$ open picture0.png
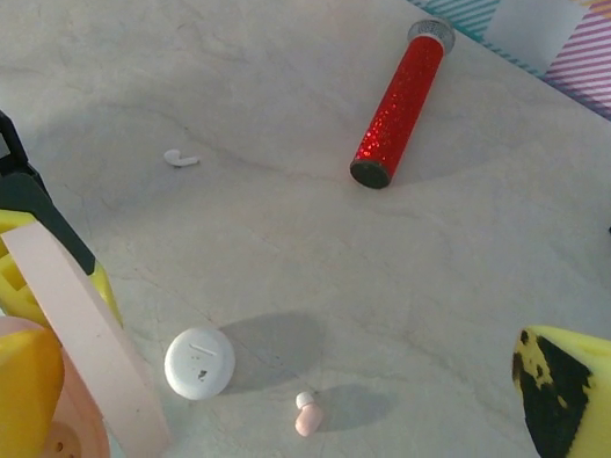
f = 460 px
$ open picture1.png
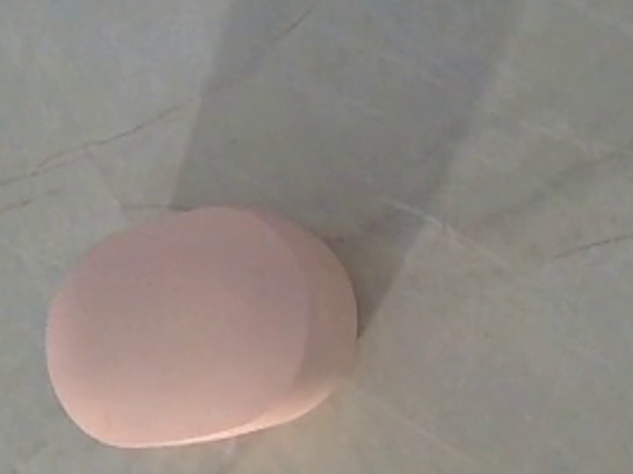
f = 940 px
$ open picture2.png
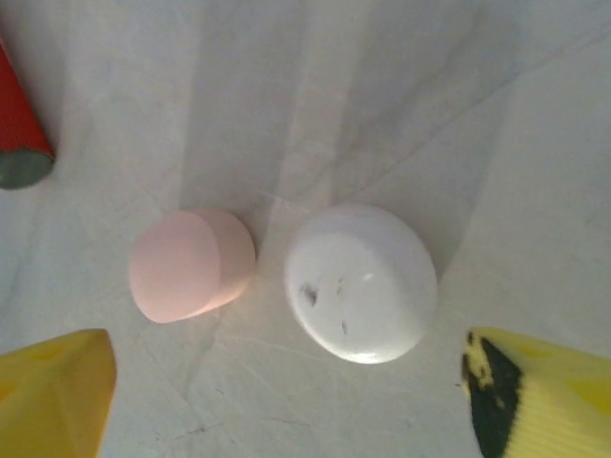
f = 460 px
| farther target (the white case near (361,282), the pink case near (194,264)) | The pink case. |
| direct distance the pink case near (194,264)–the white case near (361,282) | 6.9cm. |
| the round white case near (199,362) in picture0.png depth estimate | 31.6cm. |
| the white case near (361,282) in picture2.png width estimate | 4.7cm. |
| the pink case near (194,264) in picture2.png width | 4.0cm. |
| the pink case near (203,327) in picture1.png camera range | 16.3cm. |
